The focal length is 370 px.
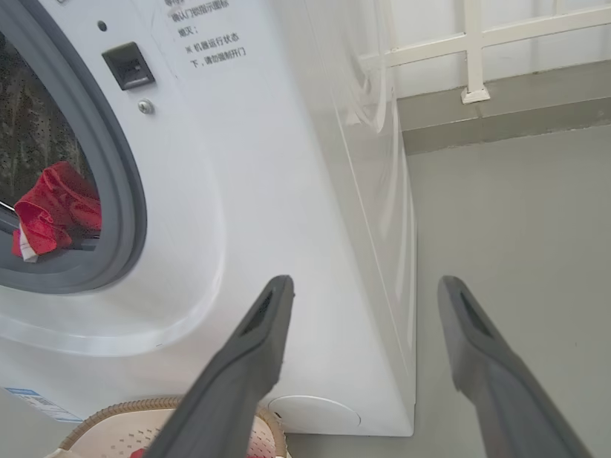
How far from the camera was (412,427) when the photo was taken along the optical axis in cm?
41.5

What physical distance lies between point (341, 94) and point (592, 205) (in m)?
0.673

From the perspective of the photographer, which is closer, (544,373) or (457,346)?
(457,346)

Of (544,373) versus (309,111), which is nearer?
(309,111)

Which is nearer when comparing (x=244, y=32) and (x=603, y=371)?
(x=244, y=32)

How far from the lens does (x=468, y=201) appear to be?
31.28 inches

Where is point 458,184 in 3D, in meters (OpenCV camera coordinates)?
(0.375, -0.110, 0.863)

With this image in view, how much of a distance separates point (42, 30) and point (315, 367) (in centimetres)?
31.8

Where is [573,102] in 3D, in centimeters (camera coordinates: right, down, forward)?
(67.5, -32.4, 85.3)

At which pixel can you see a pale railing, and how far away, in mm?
[474,36], 972 mm

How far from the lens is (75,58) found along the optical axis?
229 millimetres

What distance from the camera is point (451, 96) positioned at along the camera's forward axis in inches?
44.46

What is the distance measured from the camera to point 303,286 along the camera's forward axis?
278mm

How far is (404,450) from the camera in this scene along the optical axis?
0.429 metres

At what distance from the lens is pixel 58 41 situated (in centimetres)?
22.5

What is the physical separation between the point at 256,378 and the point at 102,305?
0.375 metres

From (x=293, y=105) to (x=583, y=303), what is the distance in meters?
0.560

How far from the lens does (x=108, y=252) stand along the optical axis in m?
0.328
